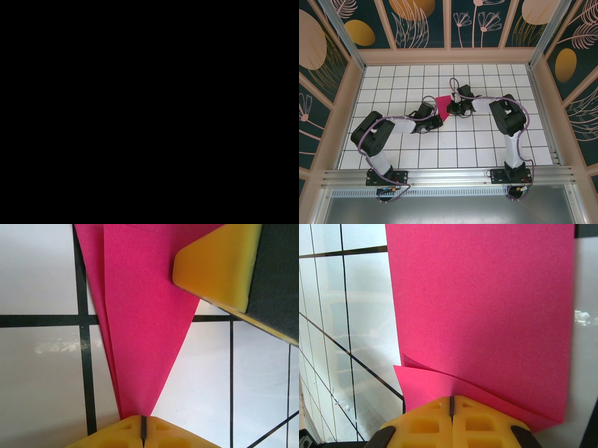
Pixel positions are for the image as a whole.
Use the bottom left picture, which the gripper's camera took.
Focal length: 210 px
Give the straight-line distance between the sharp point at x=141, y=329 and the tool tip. about 4.4 cm
